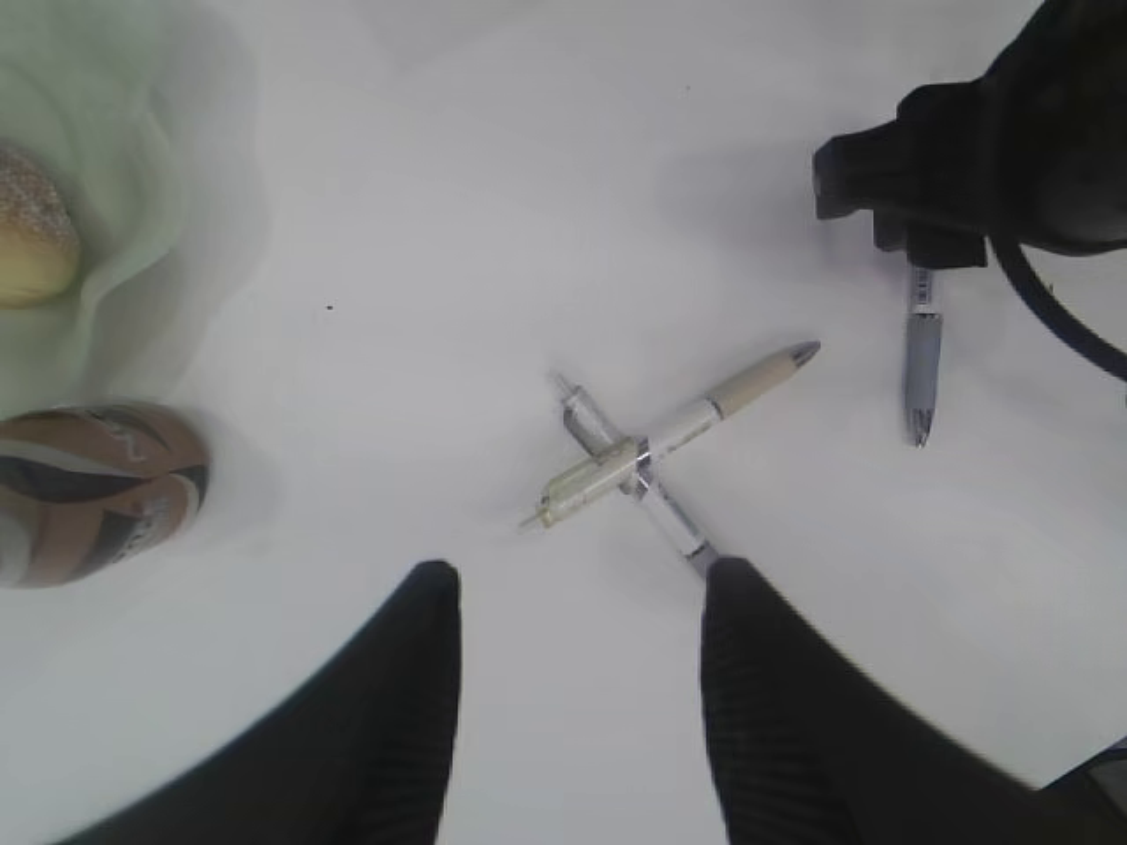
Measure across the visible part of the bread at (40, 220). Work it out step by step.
Physical span ≈ 5.3 cm
Endpoints: (40, 169), (40, 303)
Span in the image = 303 − 169 = 134 px
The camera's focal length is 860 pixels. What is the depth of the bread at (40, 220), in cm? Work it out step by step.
Distance from the camera = focal length × physical span ÷ span in the image = 860 × 5.3 ÷ 134 = 34.0 cm
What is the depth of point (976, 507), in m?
0.371
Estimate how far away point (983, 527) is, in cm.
37.2
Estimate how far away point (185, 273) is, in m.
0.356
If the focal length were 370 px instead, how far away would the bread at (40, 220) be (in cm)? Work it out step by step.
Distance from the camera = focal length × physical span ÷ span in the image = 370 × 5.3 ÷ 134 = 14.6 cm
